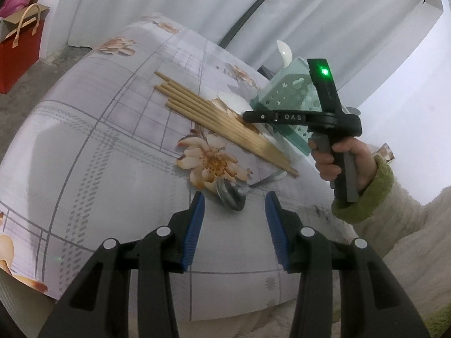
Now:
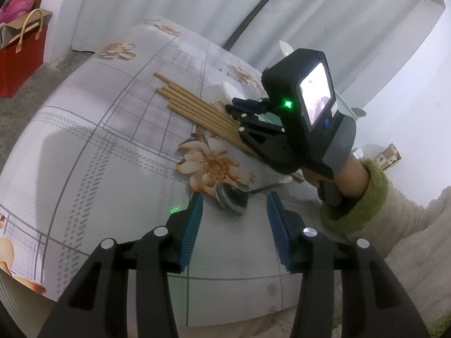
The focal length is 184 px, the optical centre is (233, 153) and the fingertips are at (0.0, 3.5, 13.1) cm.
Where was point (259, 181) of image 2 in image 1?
[256, 177]
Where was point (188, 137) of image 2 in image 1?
[188, 133]
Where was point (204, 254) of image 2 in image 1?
[205, 249]
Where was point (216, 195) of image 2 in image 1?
[217, 190]
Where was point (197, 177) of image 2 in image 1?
[197, 173]
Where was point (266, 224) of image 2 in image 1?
[264, 221]
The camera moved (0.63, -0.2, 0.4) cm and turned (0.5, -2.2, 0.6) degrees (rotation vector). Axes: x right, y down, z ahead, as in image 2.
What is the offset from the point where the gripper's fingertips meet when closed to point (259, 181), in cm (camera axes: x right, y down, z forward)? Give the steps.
Match in image 1: (256, 177)
Lens distortion: small
Corrected for the turn = (256, 177) rotated by (-0.5, 2.2, -0.6) degrees = (264, 178)
Parallax in x = 264 - 259 = 5 px, too small to triangulate
Depth by eye ≈ 22.8 cm
Right of the camera = (x - centre x) · depth / focal length = (259 - 233) · 22.8 / 184 = 3.2 cm
Down from the camera = (y - centre y) · depth / focal length = (181 - 153) · 22.8 / 184 = 3.5 cm
Offset = (right, down, depth) - fingertips = (3.2, 3.5, 22.8) - (0.0, 3.5, 13.1) = (3.2, 0.0, 9.7) cm
Between the fingers? no
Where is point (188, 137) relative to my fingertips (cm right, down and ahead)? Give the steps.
Match in image 1: (188, 133)
Lens distortion: small
Corrected for the turn = (188, 133) rotated by (-0.5, 2.2, -0.6) degrees = (195, 135)
Parallax in x = 195 - 188 = 7 px, too small to triangulate
Depth by eye ≈ 19.8 cm
Right of the camera ≈ -5.0 cm
Down from the camera ≈ -1.7 cm
Offset = (right, down, depth) - fingertips = (-5.0, -1.7, 19.8) - (0.0, 3.5, 13.1) = (-5.0, -5.2, 6.7) cm
Between the fingers? no
